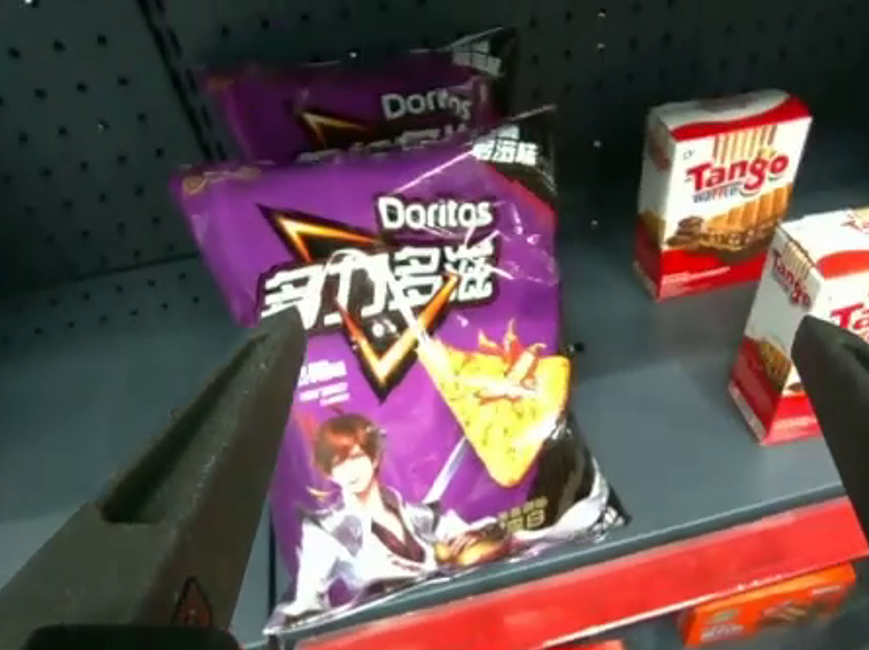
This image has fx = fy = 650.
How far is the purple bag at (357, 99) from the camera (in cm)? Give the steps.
Real size ≈ 18.1 cm
Edges: (225, 120), (509, 77)
Size in the image = √((509 - 225)² + (120 - 77)²) = 287 px
Depth = focal length × real size / size in the image = 650 × 18.1 / 287 = 41.0 cm
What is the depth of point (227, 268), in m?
0.313
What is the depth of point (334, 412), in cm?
30.7
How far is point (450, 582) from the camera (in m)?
0.359
